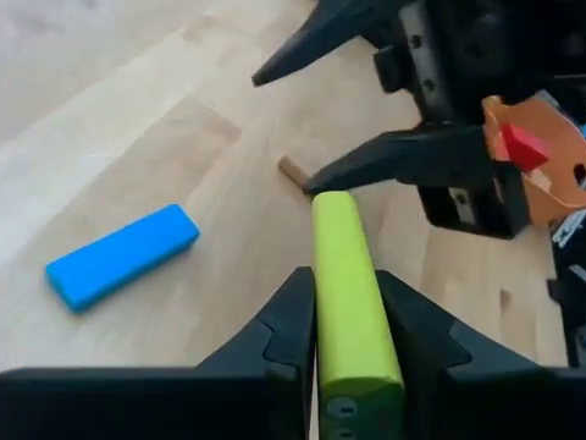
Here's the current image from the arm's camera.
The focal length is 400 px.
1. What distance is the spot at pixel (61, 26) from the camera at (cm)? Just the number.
27.8
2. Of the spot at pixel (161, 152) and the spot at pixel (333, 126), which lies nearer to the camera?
spot at pixel (161, 152)
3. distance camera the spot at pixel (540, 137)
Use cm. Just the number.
49.2
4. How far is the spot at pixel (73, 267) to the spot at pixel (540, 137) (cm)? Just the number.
53.2
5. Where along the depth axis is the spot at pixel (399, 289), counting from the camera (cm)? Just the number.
9.0
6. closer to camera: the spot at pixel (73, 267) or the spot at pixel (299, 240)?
spot at pixel (73, 267)
